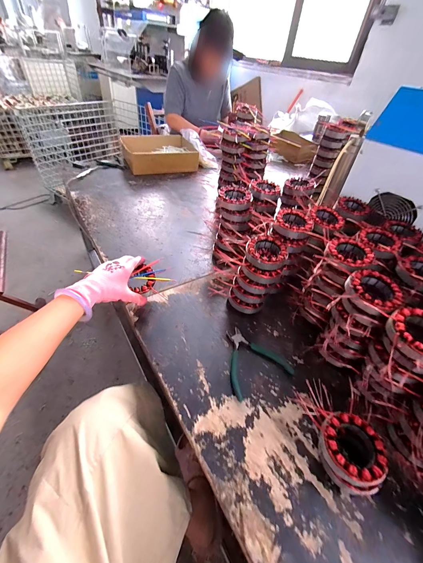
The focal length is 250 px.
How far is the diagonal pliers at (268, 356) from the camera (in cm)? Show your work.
Opposite edges: (227, 333), (293, 374)
Real span across the line of sight: about 16.1 cm
Span in the image = sqrt((293 - 227)^2 + (374 - 333)^2) = 78 px
Distance = focal length * real span / span in the image = 250 * 16.1 / 78 = 51.6 cm
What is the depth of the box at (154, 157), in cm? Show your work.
Opposite edges: (123, 156), (199, 154)
Real span across the line of sight: about 36.9 cm
Span in the image = sqrt((199 - 123)^2 + (156 - 154)^2) = 76 px
Distance = focal length * real span / span in the image = 250 * 36.9 / 76 = 121.4 cm
